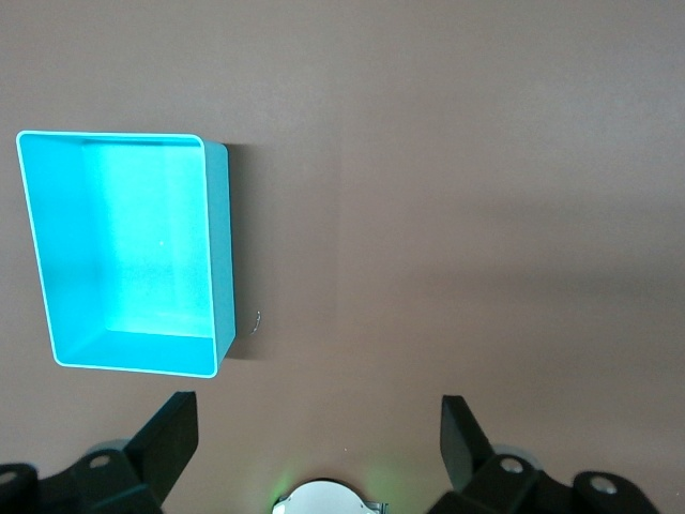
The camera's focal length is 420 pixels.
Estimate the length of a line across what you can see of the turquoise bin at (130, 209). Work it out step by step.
True size ≈ 25.8 cm
Edges: (36, 257), (231, 249)
Size in the image = √((231 - 36)² + (257 - 249)²) = 195 px
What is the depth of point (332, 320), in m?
0.638
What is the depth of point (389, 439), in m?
0.686
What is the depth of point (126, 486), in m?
0.097
